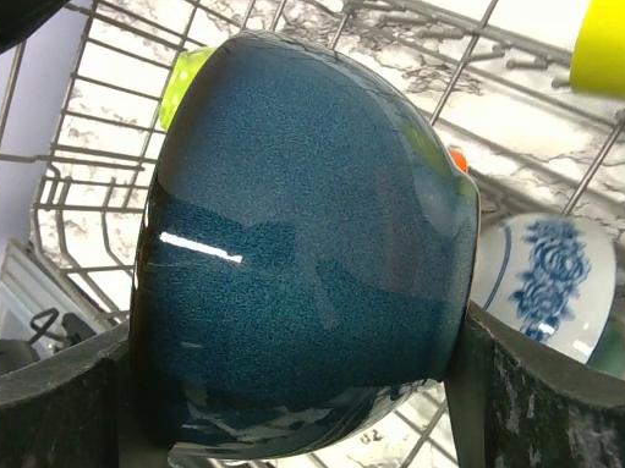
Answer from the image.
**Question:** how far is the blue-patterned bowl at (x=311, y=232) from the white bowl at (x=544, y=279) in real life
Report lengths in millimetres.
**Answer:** 154 millimetres

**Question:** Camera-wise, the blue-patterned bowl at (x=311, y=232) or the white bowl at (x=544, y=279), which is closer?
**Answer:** the blue-patterned bowl

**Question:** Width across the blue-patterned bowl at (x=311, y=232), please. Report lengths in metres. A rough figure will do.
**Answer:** 0.07 metres

